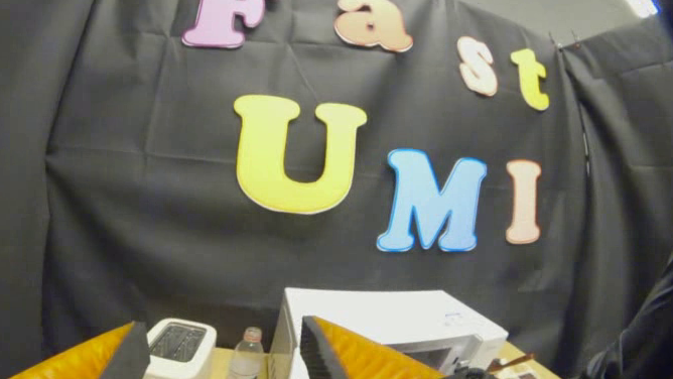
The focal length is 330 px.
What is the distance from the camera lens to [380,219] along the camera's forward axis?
0.906 meters

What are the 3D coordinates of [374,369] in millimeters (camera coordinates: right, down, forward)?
(22, 78, 109)

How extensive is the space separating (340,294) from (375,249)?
21.7 cm

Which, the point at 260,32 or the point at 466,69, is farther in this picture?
the point at 466,69

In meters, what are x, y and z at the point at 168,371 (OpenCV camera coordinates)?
(-0.243, 0.353, 0.403)

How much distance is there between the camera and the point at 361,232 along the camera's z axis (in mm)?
887

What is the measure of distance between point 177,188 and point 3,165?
1.480ft

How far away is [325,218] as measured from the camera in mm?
856

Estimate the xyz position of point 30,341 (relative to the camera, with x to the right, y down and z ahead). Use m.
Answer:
(-0.753, 0.502, 0.474)

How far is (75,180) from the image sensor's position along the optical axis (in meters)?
0.630

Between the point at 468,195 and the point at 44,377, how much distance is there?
1079mm

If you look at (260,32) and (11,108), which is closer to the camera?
(11,108)

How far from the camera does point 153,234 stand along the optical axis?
0.707 m

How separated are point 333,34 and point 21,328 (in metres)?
1.334

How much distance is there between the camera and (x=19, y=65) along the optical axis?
42.2cm

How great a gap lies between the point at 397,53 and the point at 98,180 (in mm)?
992

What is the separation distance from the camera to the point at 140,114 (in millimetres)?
714

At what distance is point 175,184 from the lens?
73.0 cm

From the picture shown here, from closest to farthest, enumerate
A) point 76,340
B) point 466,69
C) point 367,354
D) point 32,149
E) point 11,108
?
point 367,354
point 11,108
point 32,149
point 76,340
point 466,69

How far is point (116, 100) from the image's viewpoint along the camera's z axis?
0.688 meters

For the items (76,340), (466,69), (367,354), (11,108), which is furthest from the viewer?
(466,69)

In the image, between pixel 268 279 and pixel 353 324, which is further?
pixel 268 279

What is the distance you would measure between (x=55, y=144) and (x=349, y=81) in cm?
87.2
